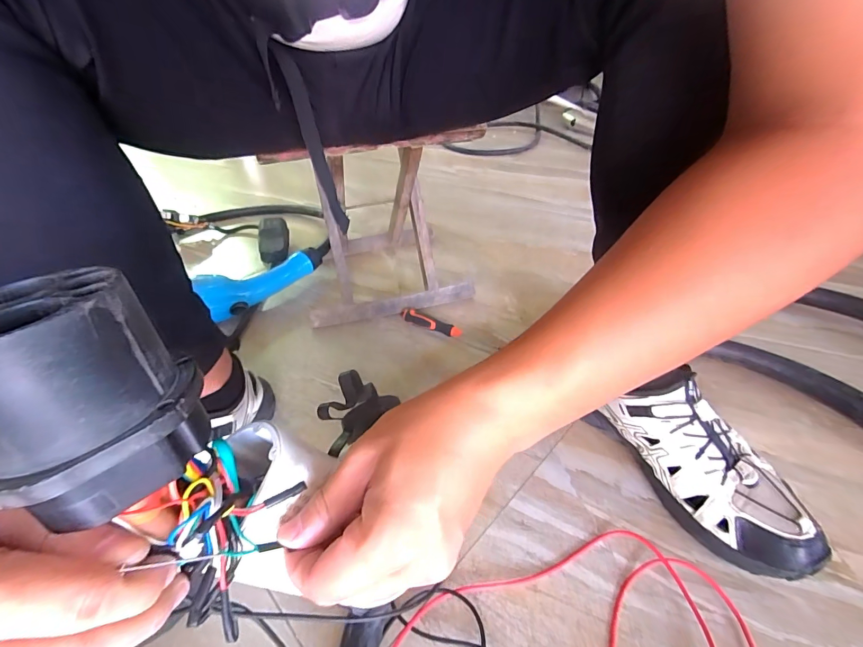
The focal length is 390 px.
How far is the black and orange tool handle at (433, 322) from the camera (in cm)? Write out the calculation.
Edges: (401, 311), (460, 334)
Physical size ≈ 9.7 cm
Size in pixels = √((460 − 401)² + (334 − 311)²) = 63 px
Distance from the camera = focal length × physical size ÷ size in pixels = 390 × 9.7 ÷ 63 = 60.0 cm
